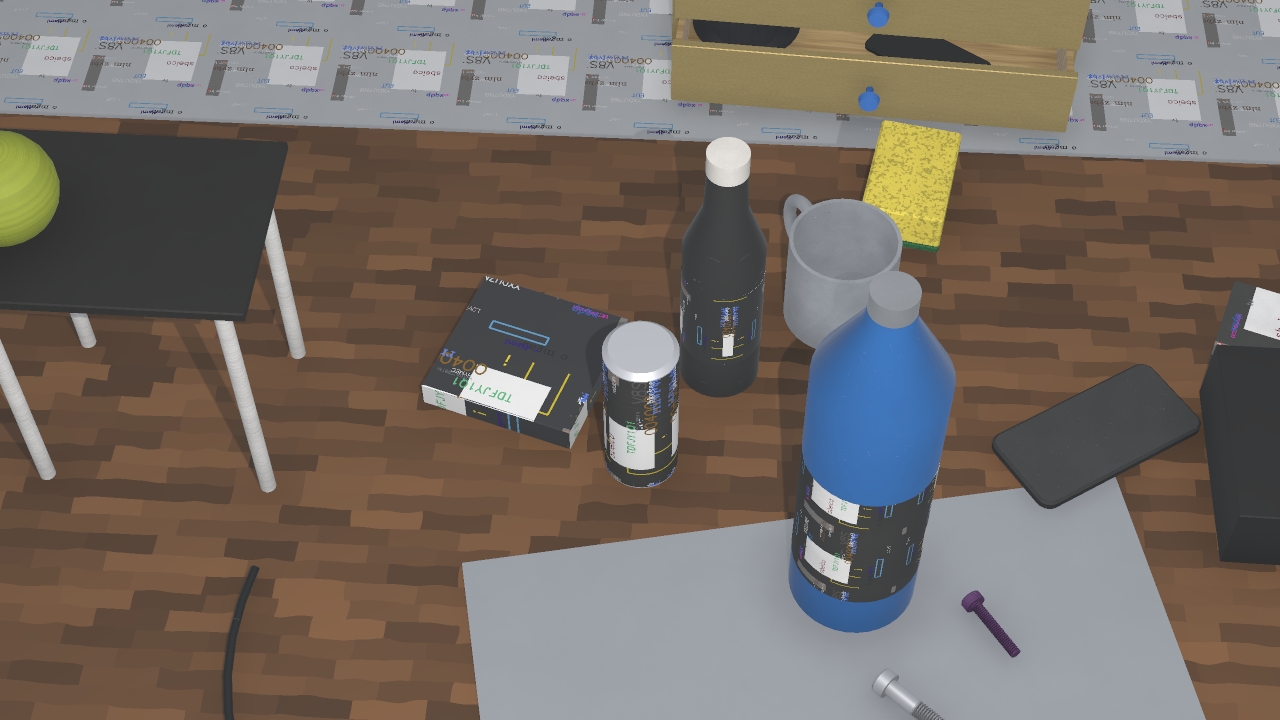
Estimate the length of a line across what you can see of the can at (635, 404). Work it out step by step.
Actual span ≈ 5.2 cm
Endpoints: (603, 404), (678, 404)
Span in the image = 678 − 603 = 75 px
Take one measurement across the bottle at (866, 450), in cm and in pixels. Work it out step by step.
Actual span ≈ 8.4 cm
Endpoints: (803, 438), (938, 464)
Span in the image = √((938 − 803)² + (464 − 438)²) = 137 px
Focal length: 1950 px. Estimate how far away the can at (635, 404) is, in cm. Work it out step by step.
Distance = focal length × actual span / span in the image = 1950 × 5.2 / 75 = 135.2 cm
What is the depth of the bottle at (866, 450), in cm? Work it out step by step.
Distance = focal length × actual span / span in the image = 1950 × 8.4 / 137 = 119.6 cm
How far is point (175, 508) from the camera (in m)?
1.401
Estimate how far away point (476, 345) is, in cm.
146.5
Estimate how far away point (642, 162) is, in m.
1.611
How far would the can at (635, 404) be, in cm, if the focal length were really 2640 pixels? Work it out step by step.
Distance = focal length × actual span / span in the image = 2640 × 5.2 / 75 = 183.0 cm
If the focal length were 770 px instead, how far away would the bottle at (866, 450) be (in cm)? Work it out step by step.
Distance = focal length × actual span / span in the image = 770 × 8.4 / 137 = 47.2 cm
